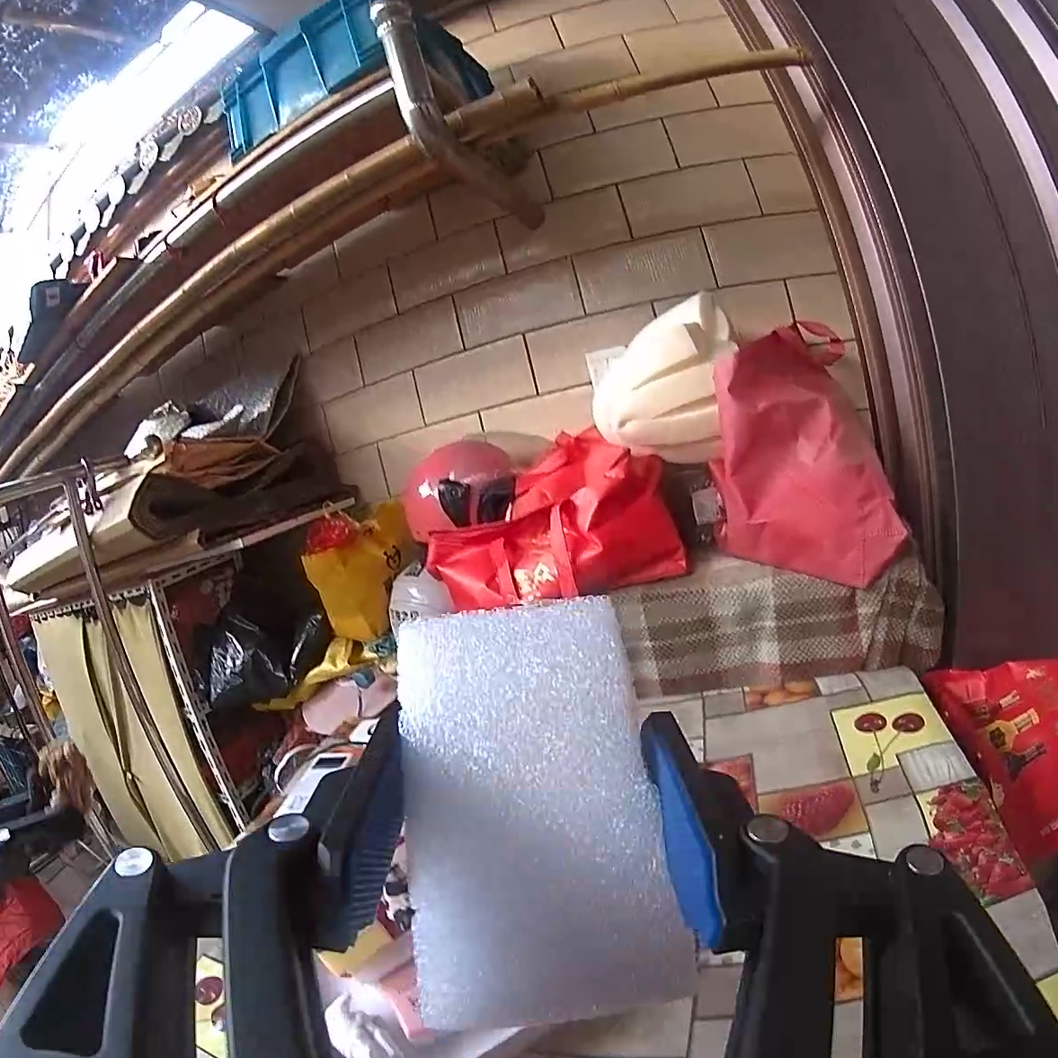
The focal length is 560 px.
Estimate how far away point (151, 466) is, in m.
0.808
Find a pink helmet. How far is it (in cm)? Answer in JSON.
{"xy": [447, 492], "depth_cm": 91.9}
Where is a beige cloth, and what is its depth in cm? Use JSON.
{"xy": [147, 812], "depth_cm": 123.9}
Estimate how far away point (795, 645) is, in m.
0.670
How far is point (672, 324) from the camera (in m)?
0.747
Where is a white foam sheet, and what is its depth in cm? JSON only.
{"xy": [542, 893], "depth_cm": 9.7}
